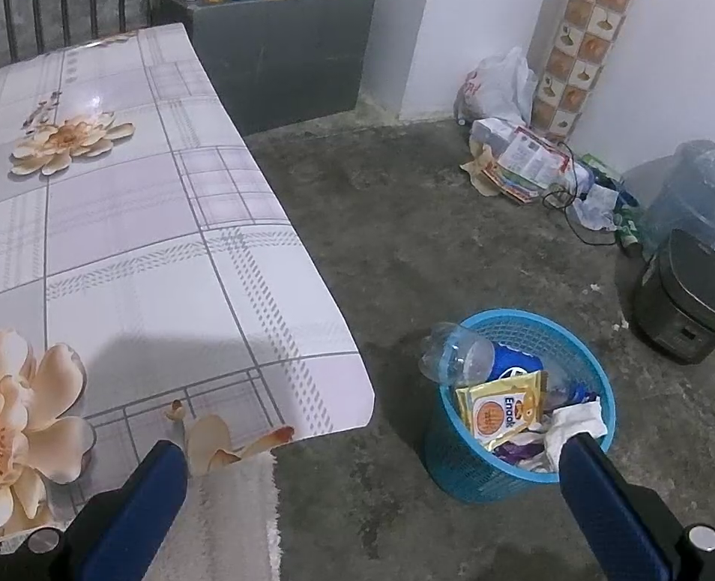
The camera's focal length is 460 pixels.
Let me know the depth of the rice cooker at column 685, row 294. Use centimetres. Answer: 79.6 cm
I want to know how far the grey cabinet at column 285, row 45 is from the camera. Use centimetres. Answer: 110.0 cm
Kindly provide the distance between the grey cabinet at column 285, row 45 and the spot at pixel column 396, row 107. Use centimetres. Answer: 45.5 cm
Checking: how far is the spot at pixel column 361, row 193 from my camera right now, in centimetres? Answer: 113.6 cm
